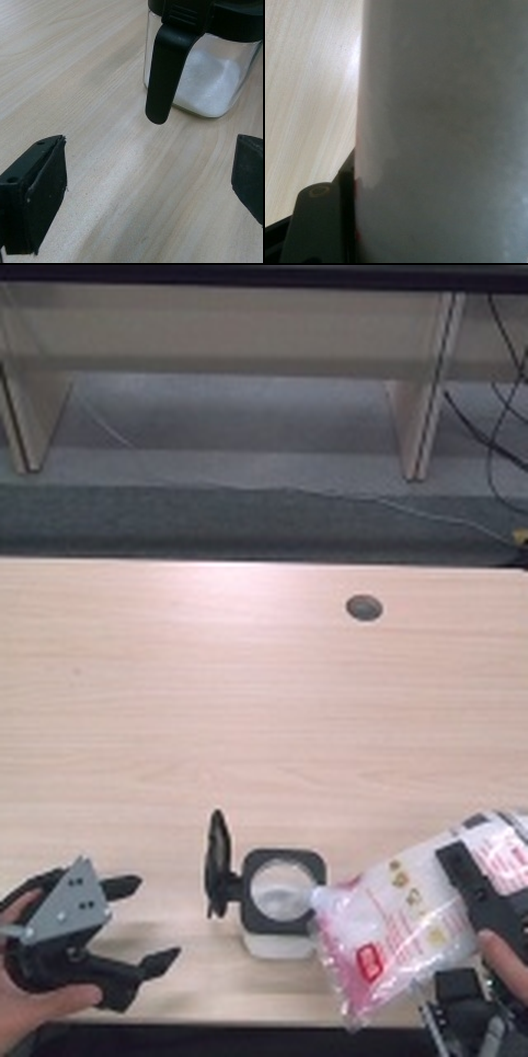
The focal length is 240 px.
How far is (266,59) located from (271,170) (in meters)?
0.096

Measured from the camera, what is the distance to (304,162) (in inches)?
10.05

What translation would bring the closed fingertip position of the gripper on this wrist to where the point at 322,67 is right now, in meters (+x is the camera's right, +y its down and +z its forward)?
(-0.087, -0.067, 0.112)

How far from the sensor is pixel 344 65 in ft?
0.813

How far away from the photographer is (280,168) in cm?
22.7

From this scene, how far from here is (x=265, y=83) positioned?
18.0 centimetres

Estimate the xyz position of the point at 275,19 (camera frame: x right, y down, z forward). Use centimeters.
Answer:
(-8.0, -7.5, 16.6)

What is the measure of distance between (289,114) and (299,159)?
0.179ft

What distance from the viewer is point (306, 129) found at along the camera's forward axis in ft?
0.776

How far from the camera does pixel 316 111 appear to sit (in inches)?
9.41

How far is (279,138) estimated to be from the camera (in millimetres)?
212

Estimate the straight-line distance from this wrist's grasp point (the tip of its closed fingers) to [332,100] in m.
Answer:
0.172

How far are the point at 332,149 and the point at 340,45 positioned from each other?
0.121 meters

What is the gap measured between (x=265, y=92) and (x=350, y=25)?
0.338 ft

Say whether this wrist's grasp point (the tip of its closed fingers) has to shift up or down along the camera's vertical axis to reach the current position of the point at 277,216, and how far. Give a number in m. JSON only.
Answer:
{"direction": "down", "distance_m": 0.077}

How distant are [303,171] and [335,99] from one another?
0.083m

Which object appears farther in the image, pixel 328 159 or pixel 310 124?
pixel 328 159

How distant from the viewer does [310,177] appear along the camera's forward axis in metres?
0.274

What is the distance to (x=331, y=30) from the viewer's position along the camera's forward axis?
0.700 feet

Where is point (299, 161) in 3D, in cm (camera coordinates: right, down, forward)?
(-9.5, 3.0, 24.7)

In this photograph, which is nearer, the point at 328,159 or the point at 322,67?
the point at 322,67

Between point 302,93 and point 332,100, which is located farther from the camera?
point 332,100

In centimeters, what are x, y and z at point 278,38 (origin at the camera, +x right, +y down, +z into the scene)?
(-8.1, -6.5, 17.4)

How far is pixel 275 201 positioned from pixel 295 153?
50 mm
